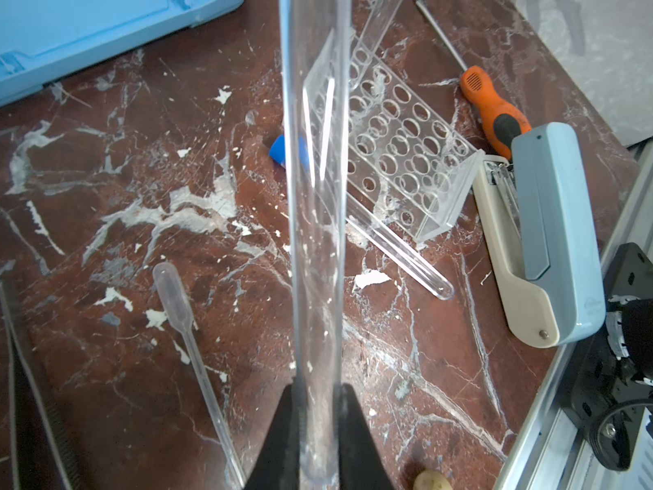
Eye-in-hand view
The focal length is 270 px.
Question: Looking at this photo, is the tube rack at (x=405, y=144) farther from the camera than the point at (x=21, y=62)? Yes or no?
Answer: Yes

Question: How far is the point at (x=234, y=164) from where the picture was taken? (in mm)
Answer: It's about 181 millimeters away.

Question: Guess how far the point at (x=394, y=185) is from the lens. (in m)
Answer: It's 0.217 meters away.

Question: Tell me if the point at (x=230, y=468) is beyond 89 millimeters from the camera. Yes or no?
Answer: Yes

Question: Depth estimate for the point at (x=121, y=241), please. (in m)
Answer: About 0.149 meters.

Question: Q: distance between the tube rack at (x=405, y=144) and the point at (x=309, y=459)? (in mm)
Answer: roughly 216 millimeters

